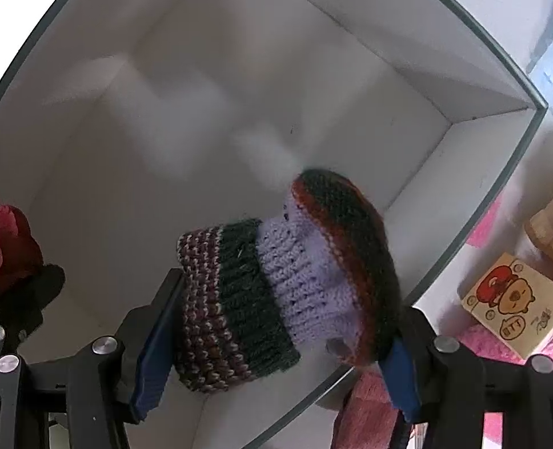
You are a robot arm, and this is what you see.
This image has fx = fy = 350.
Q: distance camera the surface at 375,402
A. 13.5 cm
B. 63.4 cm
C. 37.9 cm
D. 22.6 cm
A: D
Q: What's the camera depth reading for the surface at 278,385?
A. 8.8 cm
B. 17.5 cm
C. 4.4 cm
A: B
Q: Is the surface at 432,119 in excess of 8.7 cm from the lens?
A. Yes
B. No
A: A
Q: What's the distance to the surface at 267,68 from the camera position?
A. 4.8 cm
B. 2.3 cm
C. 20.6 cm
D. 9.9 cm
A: C
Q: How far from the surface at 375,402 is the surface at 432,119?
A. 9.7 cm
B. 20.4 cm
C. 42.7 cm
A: B
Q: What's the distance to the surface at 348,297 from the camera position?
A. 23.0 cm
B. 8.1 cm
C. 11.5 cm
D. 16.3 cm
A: B
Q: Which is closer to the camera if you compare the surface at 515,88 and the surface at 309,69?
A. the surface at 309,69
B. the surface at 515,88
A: B
